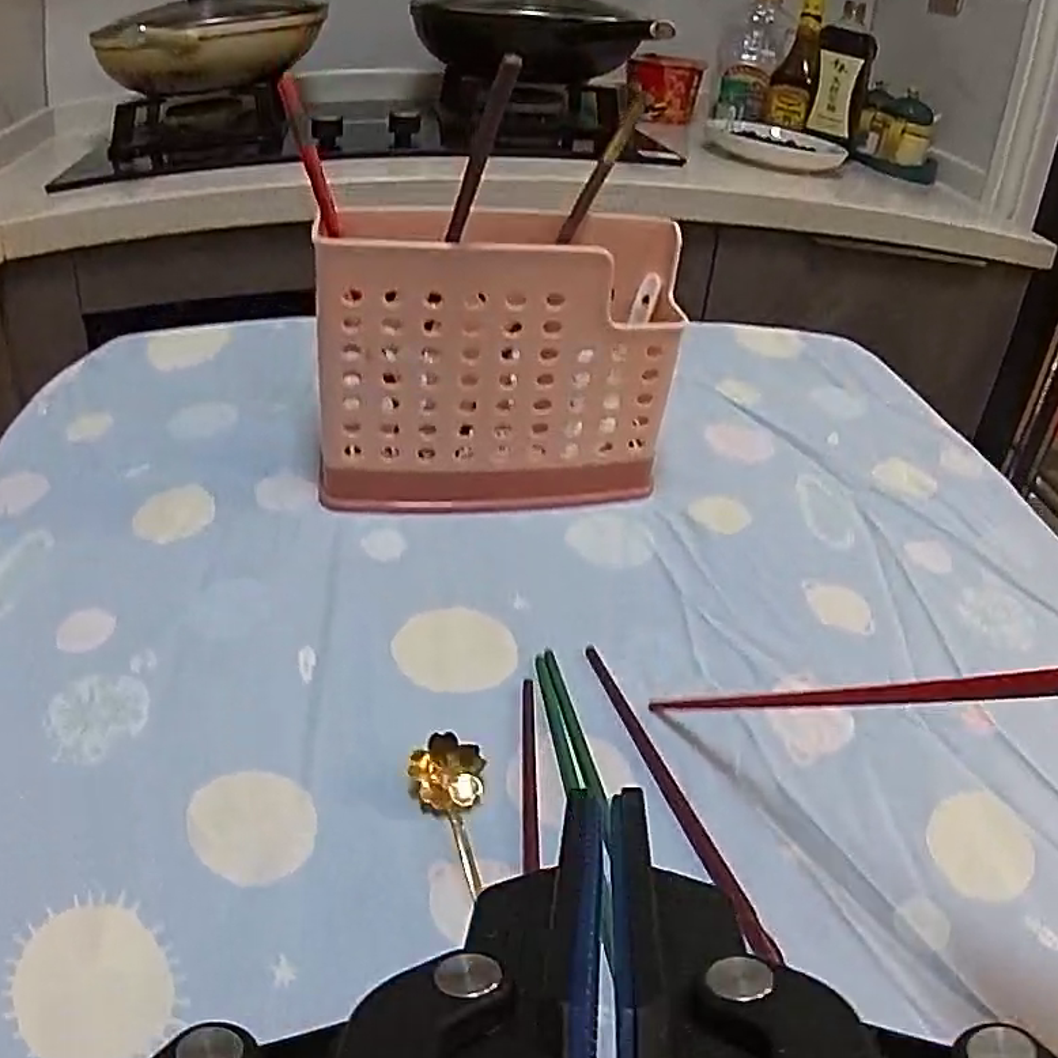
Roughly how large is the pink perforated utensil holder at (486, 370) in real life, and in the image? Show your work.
Actual size ≈ 15.6 cm
Edges: (500, 212), (500, 509)
Size in the image = 509 - 212 = 297 px
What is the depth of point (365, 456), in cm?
40.6
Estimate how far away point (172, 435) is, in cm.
45.4
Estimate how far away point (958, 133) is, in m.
1.109
